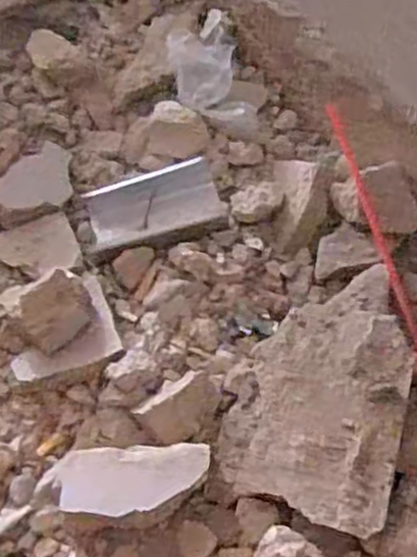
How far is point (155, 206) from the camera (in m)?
0.78
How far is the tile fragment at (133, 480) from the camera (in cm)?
61.0
